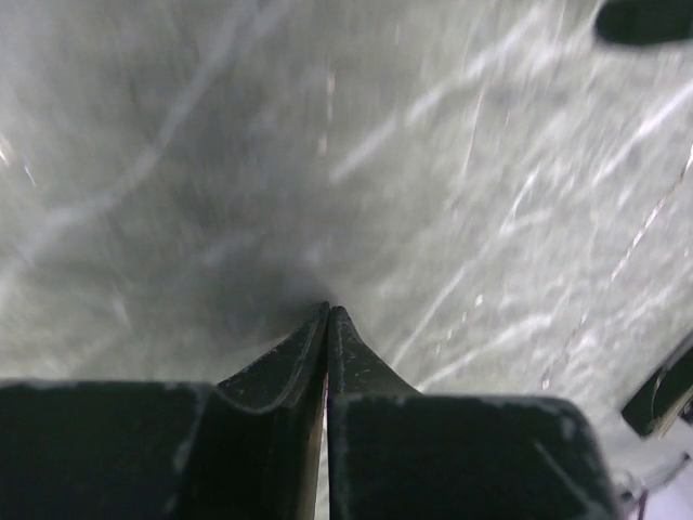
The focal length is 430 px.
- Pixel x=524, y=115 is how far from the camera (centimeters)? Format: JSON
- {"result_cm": 14}
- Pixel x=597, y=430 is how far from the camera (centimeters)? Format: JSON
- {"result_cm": 39}
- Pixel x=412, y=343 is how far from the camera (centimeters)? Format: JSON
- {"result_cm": 19}
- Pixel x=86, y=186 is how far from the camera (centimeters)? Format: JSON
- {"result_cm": 10}
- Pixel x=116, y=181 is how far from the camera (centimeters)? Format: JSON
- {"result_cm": 10}
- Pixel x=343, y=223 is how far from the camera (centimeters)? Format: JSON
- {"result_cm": 14}
